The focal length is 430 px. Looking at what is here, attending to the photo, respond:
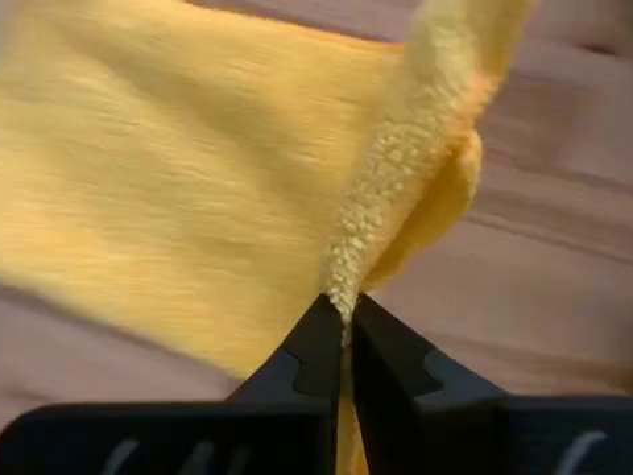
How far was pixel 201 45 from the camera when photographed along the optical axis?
18.7 cm

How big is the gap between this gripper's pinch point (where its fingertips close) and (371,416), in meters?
0.03

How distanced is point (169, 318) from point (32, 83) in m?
0.13

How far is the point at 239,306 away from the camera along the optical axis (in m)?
0.20

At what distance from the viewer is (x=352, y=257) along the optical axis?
10.8cm

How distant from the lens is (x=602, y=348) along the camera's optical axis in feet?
0.62

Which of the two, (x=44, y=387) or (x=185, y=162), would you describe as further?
(x=44, y=387)

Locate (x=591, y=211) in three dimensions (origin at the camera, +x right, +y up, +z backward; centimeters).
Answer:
(11.6, 1.1, -18.3)

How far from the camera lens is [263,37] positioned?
184 millimetres

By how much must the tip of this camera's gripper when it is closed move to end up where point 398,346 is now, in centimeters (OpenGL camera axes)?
(0.7, 0.0, 3.5)

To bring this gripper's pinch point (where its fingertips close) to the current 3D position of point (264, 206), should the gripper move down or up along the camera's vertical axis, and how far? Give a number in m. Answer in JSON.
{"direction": "up", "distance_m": 0.033}

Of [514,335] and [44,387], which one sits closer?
[514,335]

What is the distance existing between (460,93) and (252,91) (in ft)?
0.33

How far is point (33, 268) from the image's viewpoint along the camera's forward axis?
0.685ft

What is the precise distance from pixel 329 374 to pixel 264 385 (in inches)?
0.41

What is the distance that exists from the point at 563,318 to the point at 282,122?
0.15 metres

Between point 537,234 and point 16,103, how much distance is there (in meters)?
0.25

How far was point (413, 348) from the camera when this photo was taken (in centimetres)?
7.4

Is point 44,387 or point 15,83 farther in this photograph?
point 44,387

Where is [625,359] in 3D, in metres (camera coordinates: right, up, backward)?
(0.136, -0.054, -0.190)

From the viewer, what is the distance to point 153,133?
19.4cm

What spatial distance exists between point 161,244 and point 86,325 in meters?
0.06

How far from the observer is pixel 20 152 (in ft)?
0.66

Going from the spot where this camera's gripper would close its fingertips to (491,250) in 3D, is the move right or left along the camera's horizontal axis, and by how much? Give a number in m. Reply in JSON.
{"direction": "right", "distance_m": 0.069}

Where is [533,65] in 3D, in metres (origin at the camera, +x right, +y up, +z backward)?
(0.089, 0.071, -0.177)
